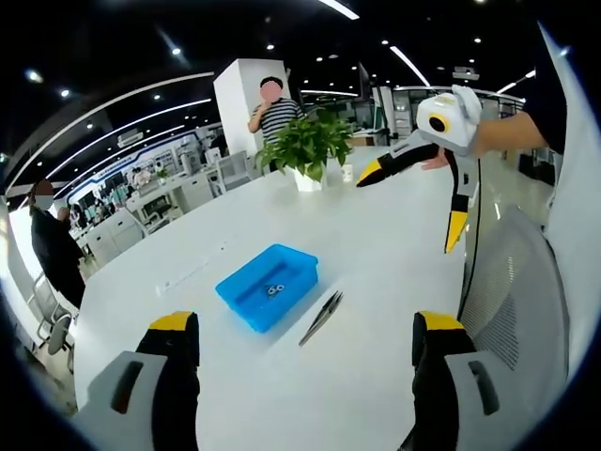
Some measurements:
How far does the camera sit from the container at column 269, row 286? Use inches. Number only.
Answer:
15.1
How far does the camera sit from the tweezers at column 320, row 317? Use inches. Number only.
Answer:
11.8
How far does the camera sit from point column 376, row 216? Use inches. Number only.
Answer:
21.8
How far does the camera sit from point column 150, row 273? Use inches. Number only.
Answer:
19.3
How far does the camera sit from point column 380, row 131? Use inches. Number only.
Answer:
69.2
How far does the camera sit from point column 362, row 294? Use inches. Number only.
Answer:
12.7
